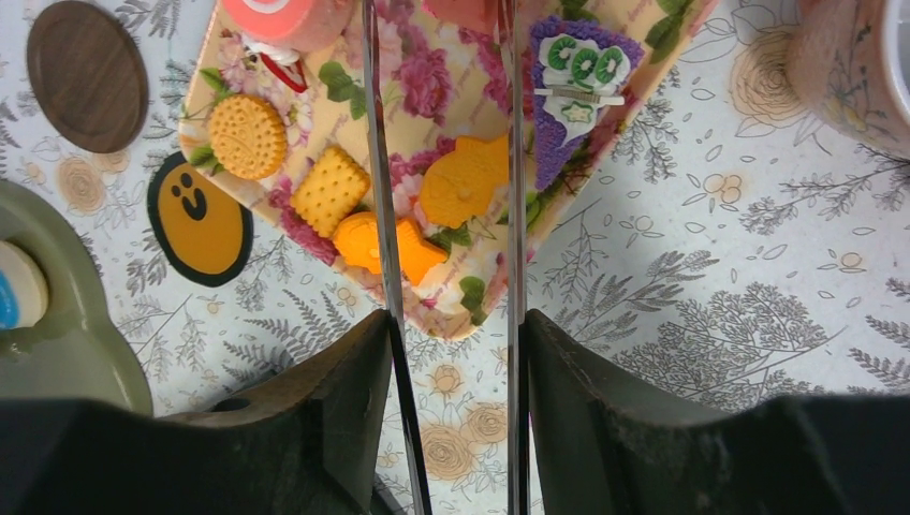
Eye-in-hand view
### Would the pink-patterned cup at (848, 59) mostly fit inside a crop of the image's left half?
no

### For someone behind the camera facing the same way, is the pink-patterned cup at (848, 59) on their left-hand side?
no

